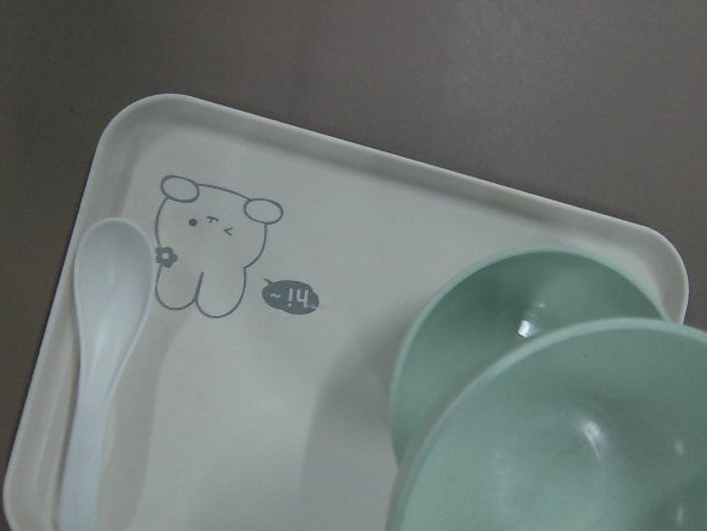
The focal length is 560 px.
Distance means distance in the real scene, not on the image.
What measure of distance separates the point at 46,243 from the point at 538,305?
239mm

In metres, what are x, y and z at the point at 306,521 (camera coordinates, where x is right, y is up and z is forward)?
(-0.023, -0.126, 0.274)

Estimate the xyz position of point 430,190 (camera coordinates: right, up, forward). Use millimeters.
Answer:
(39, 38, 286)

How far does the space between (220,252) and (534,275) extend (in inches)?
6.09

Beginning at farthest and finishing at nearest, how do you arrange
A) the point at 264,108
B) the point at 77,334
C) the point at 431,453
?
the point at 264,108
the point at 77,334
the point at 431,453

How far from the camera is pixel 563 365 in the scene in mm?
186

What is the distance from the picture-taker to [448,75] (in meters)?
0.290

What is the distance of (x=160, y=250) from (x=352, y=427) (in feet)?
0.419

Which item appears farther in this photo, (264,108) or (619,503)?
(264,108)

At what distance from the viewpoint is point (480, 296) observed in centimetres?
27.8

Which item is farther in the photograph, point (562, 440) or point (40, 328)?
point (40, 328)

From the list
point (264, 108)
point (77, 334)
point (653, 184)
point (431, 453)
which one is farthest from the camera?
point (653, 184)

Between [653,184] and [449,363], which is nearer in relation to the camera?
[449,363]

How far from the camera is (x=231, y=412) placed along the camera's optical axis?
270 millimetres

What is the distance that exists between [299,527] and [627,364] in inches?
6.91

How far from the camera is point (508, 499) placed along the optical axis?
195 millimetres

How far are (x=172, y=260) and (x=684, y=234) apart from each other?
27.3 centimetres

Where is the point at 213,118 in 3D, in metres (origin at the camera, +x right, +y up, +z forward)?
(-0.067, 0.071, 0.268)

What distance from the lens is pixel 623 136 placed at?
304 mm

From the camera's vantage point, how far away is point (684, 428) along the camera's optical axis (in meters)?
0.189

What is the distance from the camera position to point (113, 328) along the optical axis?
25.3 centimetres

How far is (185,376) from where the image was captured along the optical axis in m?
0.268

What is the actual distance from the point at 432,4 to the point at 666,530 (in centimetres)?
25.6
